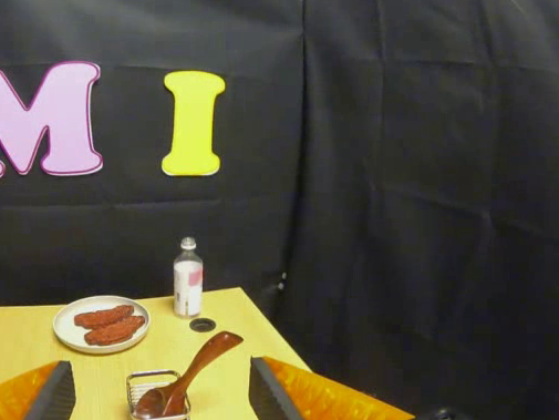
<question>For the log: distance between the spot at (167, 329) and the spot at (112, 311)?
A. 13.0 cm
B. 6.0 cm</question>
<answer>A. 13.0 cm</answer>
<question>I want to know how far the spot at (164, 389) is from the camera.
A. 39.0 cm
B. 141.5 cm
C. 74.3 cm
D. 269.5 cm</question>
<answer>A. 39.0 cm</answer>
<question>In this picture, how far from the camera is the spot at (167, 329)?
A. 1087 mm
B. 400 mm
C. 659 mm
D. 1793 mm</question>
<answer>C. 659 mm</answer>
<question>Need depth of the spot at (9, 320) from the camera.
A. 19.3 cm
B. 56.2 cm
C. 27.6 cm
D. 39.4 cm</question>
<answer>B. 56.2 cm</answer>
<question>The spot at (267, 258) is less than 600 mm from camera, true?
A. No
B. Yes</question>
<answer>A. No</answer>
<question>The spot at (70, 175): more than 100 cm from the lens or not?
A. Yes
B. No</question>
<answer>B. No</answer>
